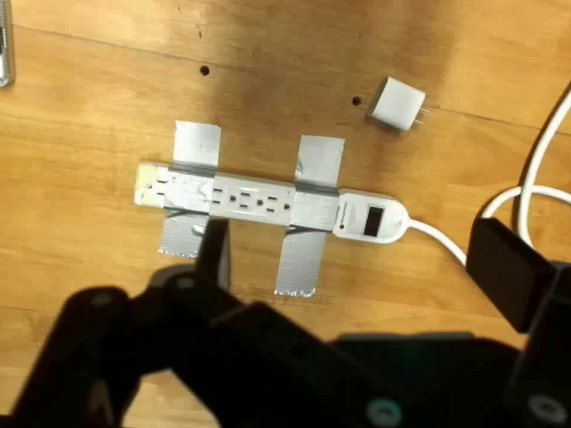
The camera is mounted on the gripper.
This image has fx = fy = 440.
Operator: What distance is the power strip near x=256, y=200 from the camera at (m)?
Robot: From where the picture was taken, the power strip near x=256, y=200 is about 0.453 m away.
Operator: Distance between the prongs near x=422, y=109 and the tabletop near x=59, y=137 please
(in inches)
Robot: Straight-line distance, the prongs near x=422, y=109 to the tabletop near x=59, y=137: 15.0 in.
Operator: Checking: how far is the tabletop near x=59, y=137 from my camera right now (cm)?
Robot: The range from the camera to the tabletop near x=59, y=137 is 45.5 cm.
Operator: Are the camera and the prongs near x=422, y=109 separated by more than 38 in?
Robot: no
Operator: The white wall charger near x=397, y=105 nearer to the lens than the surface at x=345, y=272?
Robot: yes
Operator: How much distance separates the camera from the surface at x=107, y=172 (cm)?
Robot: From the lens, the surface at x=107, y=172 is about 46.6 cm away.
